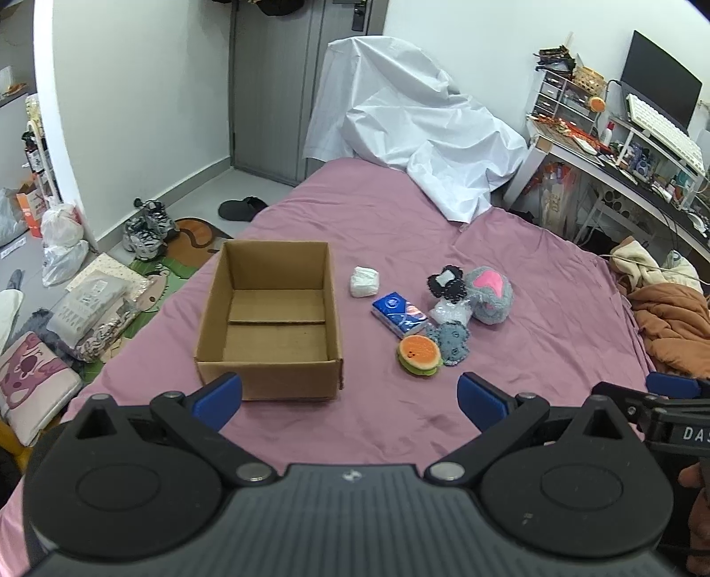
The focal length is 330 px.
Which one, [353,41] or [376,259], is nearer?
[376,259]

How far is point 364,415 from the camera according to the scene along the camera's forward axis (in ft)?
1.26

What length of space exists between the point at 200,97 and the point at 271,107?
35.6 cm

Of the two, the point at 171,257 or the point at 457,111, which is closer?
the point at 457,111

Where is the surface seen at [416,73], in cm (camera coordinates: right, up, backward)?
(20.6, 70.2, -85.5)

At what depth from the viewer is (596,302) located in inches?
23.21

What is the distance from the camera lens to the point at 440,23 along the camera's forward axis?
85.5cm

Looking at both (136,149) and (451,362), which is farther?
(136,149)

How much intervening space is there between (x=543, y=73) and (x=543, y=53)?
0.315 ft

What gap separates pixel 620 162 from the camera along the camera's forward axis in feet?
2.32

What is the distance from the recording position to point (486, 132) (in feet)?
2.62

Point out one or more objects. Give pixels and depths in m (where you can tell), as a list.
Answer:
- blue-grey plush [452, 341]: 0.442 m
- blue tissue pack [398, 314]: 0.469 m
- burger plush [420, 355]: 0.418 m
- crumpled white sheet [417, 132]: 0.878 m
- clear plastic bag [451, 313]
- cluttered desk [621, 155]

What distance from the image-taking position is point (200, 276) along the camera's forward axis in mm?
499

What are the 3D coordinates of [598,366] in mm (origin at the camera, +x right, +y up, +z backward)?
(437, -123, -455)

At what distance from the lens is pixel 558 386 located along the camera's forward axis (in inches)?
16.62

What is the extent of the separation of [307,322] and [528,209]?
1.14 metres

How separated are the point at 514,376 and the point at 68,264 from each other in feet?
4.85

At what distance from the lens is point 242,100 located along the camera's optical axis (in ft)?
4.64
